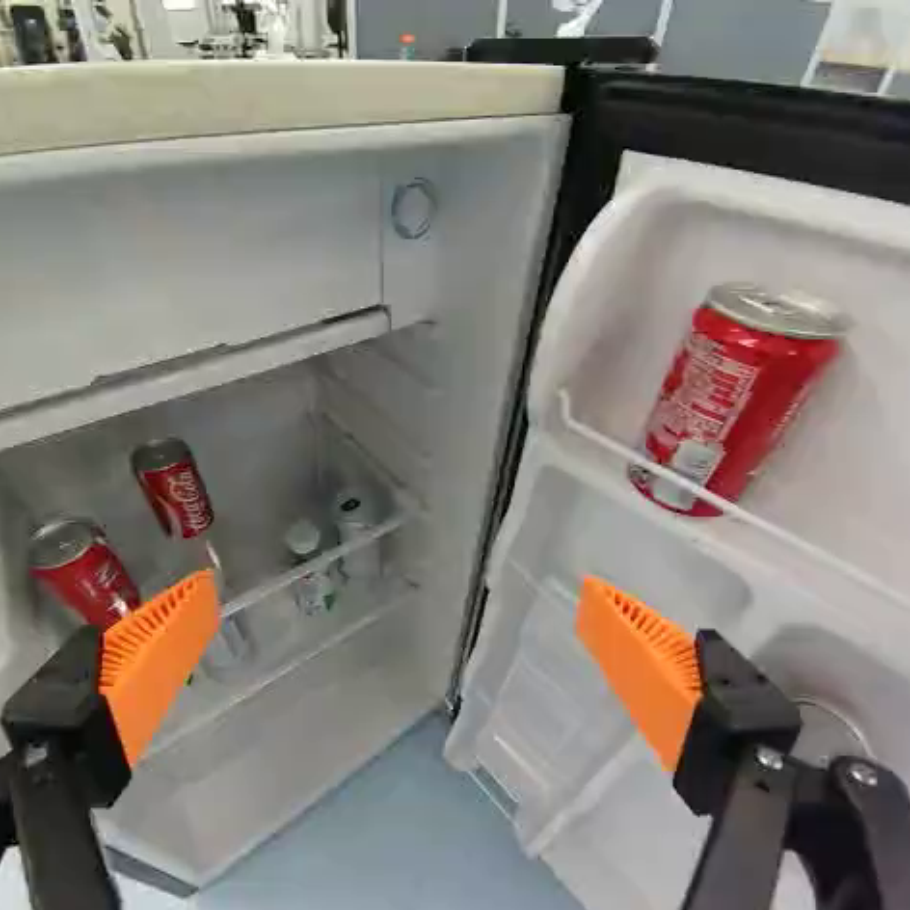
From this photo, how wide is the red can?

5.4 cm.

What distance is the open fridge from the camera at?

22.9 cm.

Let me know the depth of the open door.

20.0 cm.

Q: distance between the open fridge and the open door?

39.9 cm.

